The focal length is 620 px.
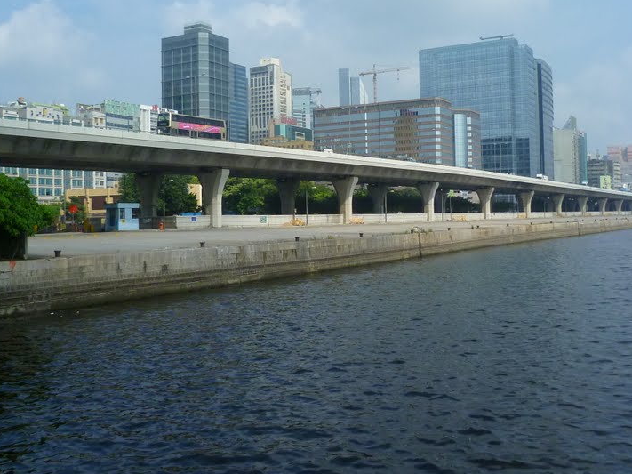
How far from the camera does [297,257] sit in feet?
135

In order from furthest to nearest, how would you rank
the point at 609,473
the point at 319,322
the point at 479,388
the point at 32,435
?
1. the point at 319,322
2. the point at 479,388
3. the point at 32,435
4. the point at 609,473

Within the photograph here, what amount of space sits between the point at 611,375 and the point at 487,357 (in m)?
3.15

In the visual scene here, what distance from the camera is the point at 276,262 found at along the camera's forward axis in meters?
39.4

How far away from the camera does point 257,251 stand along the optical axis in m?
37.9

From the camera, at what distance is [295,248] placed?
135 feet

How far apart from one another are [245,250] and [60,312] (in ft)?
41.4

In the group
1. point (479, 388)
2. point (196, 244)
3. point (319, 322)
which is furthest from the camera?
point (196, 244)

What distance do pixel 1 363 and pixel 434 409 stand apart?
12.4 meters

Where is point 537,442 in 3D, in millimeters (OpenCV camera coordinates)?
(3977, 3678, 11414)

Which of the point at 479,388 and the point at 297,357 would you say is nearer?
the point at 479,388

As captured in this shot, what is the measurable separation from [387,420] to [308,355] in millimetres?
5575

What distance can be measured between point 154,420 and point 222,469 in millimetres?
2953

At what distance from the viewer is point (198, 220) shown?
67871 millimetres

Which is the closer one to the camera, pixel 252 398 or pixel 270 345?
pixel 252 398

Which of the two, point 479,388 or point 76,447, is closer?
point 76,447

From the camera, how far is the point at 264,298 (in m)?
30.2

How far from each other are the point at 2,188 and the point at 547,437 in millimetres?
23156

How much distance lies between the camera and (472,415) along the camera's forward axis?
1286 cm

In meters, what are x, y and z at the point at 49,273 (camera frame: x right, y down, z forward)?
(-11.52, 1.56, 26.92)

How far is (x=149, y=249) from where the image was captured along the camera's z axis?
119ft

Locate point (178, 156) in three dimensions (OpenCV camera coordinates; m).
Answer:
(-13.88, -8.15, 62.01)

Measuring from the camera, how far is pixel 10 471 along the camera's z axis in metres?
10.8
